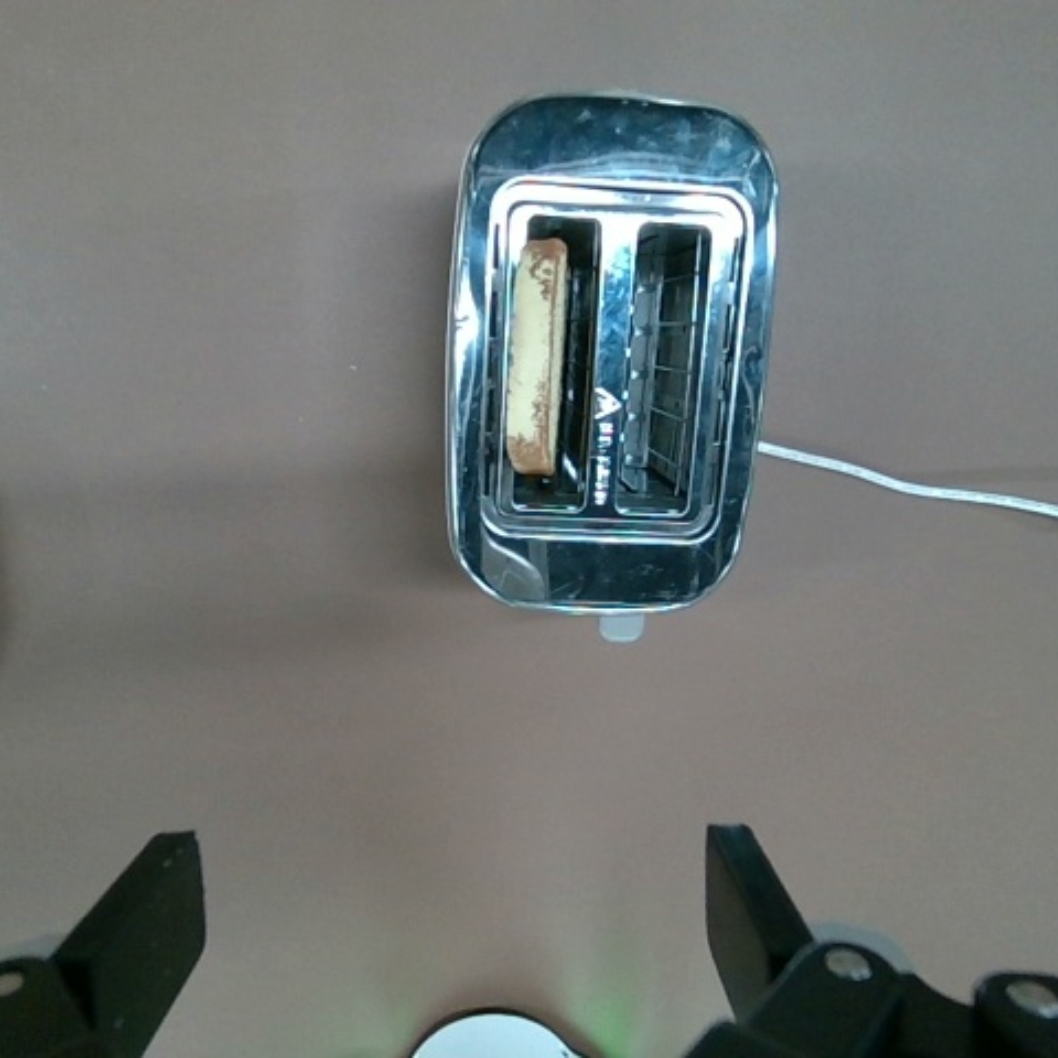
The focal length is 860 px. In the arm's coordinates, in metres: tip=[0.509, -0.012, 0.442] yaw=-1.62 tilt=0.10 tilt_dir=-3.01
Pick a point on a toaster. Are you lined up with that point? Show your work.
Toaster: pixel (684, 563)
Going straight down, the gripper lands at: (475, 537)
Gap right in the image ≈ 0.105 m
Gap up in the image ≈ -0.013 m
Image right, in the arm's axes = (cos(yaw), sin(yaw)) = (cos(-1.62), sin(-1.62)) = (-0.049, -0.999)
Image up, in the arm's axes = (-sin(yaw), cos(yaw)) = (0.999, -0.049)
Move = gap right × image right + gap up × image up = 0.105 × (-0.049, -0.999) + (-0.013) × (0.999, -0.049) = (-0.018, -0.104) m
New position = tip + move = (0.509, -0.012) + (-0.018, -0.104) = (0.491, -0.116) m
Length of the move = √((-0.018)² + (-0.104)²) = 0.106 m
Lined up (within 0.02 m)? 0.106 ≥ 0.02, so no
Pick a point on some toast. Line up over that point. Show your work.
Toast: pixel (536, 364)
Going straight down, the gripper lands at: (475, 537)
Gap right in the image ≈ 0.032 m
Gap up in the image ≈ 0.085 m
Image right, in the arm's axes = (cos(yaw), sin(yaw)) = (cos(-1.62), sin(-1.62)) = (-0.049, -0.999)
Image up, in the arm's axes = (-sin(yaw), cos(yaw)) = (0.999, -0.049)
Move = gap right × image right + gap up × image up = 0.032 × (-0.049, -0.999) + 0.085 × (0.999, -0.049) = (0.083, -0.036) m
New position = tip + move = (0.509, -0.012) + (0.083, -0.036) = (0.592, -0.048) m
Length of the move = √(0.083² + (-0.036)²) = 0.090 m
Already lined up (within 0.02 m)? 0.090 ≥ 0.02, so no
